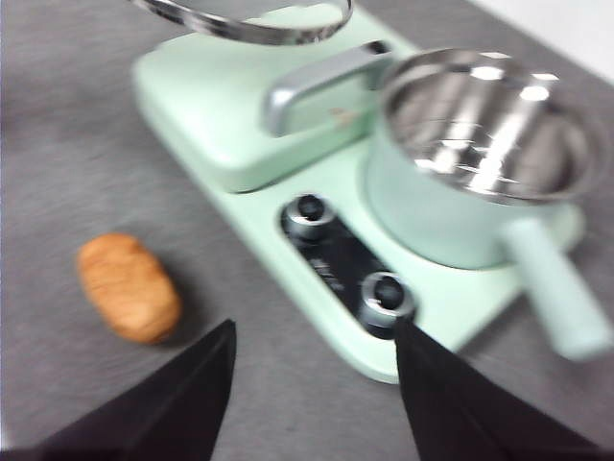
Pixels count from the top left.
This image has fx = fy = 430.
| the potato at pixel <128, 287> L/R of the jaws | Left |
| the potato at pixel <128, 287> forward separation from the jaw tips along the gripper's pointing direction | 16.8 cm |
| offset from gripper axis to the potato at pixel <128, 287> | Left: 13.3 cm, down: 7.8 cm |
